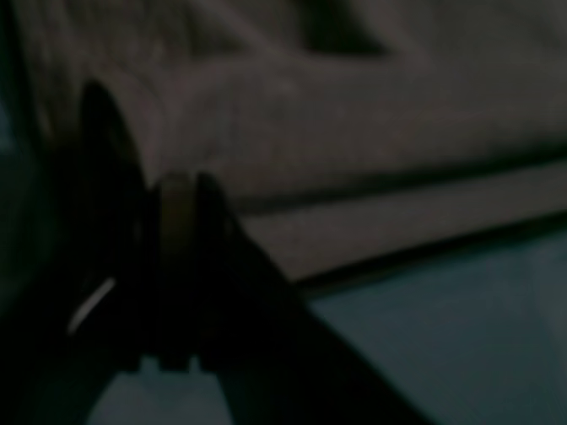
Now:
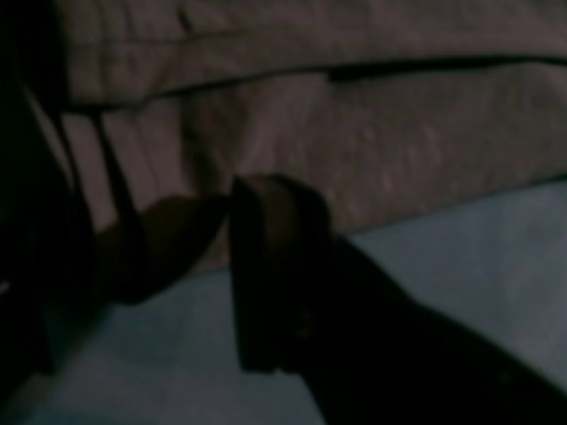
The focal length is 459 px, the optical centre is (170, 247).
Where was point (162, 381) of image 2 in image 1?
[185, 417]
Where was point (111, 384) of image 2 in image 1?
[140, 417]
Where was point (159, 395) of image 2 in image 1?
out of view
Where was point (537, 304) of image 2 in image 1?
out of view
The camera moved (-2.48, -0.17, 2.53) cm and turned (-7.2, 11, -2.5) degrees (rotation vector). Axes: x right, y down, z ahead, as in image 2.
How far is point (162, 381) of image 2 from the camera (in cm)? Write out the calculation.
Same point in image 1: (185, 417)
Lens distortion: small
Without the rotation = (185, 417) rotated by (7.2, -11, 2.5) degrees = (91, 354)
Parallax in x = 91 − 162 = -71 px
Pixels from centre = 91 − 170 = -79 px
Depth = (focal length × move right − pixels from centre × move ahead) ÷ parallax = (459 × (-2.48) − (-79) × 2.53) ÷ (-71) = (-1138.32 − (-199.87)) ÷ (-71) = -938.45 ÷ (-71) = 13.2 cm
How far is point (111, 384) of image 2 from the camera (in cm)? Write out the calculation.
Same point in image 1: (140, 417)
Lens distortion: small
Without the rotation = (140, 417) rotated by (7.2, -11, 2.5) degrees = (46, 355)
Parallax in x = 46 − 111 = -65 px
Pixels from centre = 46 − 170 = -124 px
Depth = (focal length × move right − pixels from centre × move ahead) ÷ parallax = (459 × (-2.48) − (-124) × 2.53) ÷ (-65) = (-1138.32 − (-313.72)) ÷ (-65) = -824.6 ÷ (-65) = 12.7 cm
